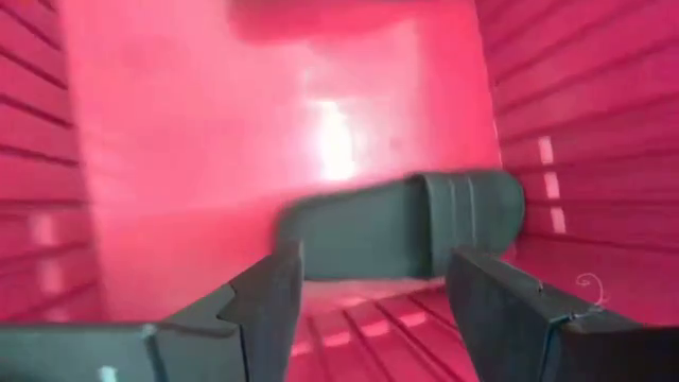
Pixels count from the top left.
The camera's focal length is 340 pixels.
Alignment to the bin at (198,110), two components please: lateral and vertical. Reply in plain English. I'd say 5.4 inches left and 0.6 inches up.
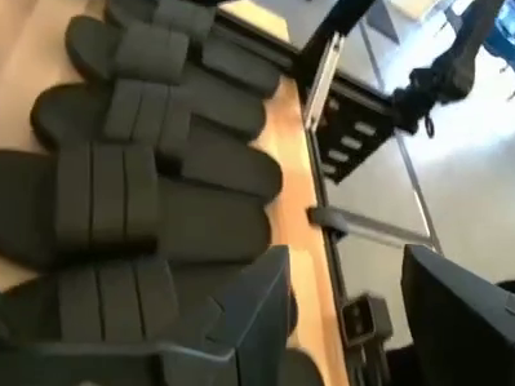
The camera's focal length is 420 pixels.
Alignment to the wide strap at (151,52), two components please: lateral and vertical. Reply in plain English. I'd say 7.3 inches left and 1.7 inches up.
